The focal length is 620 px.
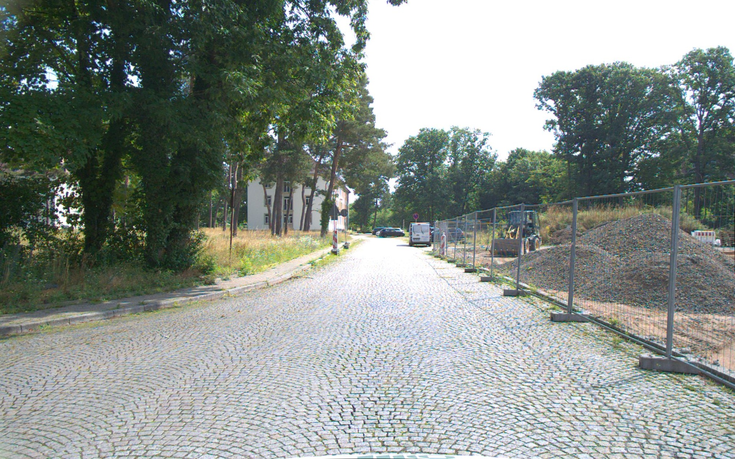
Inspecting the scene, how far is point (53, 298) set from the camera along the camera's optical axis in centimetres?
1227

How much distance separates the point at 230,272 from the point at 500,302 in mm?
9440

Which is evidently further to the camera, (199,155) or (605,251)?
(605,251)

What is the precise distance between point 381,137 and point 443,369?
2466 inches

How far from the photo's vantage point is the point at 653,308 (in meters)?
14.4

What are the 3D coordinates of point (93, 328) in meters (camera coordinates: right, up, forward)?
(-4.44, -1.56, 9.81)

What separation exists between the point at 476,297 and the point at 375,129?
56104 mm

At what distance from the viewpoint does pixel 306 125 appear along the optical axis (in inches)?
722

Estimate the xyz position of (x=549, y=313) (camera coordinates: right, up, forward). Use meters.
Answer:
(3.09, -1.47, 10.89)

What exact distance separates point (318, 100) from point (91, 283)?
7624 mm

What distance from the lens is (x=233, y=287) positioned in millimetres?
15664

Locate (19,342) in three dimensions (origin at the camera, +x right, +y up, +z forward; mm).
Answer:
(-4954, -1556, 8647)

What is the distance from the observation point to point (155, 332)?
29.9ft

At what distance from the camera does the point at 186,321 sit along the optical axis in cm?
1041

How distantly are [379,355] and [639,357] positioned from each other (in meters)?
3.10

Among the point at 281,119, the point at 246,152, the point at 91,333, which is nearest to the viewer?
the point at 91,333

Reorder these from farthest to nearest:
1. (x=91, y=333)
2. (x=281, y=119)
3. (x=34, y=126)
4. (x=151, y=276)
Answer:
(x=281, y=119) → (x=151, y=276) → (x=34, y=126) → (x=91, y=333)

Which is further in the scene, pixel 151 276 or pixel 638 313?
pixel 151 276

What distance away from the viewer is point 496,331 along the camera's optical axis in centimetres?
904

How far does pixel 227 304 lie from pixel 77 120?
4.80 m

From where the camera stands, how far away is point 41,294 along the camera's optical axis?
12339mm

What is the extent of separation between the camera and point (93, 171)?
1761 centimetres

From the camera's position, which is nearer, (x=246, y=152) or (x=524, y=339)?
(x=524, y=339)
